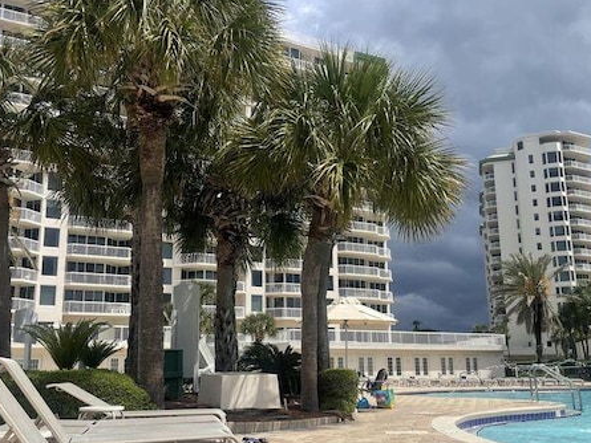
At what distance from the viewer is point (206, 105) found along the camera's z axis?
12.5m

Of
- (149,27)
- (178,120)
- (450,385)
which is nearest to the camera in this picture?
(149,27)

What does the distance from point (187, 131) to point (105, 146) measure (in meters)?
1.72

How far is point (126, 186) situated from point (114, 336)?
25.4 meters

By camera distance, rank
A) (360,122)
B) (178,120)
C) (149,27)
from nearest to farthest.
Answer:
(149,27) < (360,122) < (178,120)

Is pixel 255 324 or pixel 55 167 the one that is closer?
pixel 55 167

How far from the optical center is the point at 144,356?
396 inches

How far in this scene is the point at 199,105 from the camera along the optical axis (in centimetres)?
1258

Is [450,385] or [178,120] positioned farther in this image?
[450,385]

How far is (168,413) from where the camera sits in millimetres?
6778

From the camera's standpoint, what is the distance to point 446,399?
60.4ft

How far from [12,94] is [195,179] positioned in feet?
13.5

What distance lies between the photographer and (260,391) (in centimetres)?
1139

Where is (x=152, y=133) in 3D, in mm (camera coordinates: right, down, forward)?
(-2467, -1520, 10733)

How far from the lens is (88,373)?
9420mm

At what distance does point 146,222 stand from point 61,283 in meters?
41.2

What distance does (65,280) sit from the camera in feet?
159

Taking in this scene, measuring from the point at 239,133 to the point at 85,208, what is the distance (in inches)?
177

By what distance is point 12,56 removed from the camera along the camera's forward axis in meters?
11.7

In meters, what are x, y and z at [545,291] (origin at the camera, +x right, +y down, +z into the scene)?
(20.16, 5.63, 49.59)

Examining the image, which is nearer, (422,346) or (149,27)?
(149,27)

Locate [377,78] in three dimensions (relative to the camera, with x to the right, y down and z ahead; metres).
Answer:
(1.56, -2.70, 11.74)

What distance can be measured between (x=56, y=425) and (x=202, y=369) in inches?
604
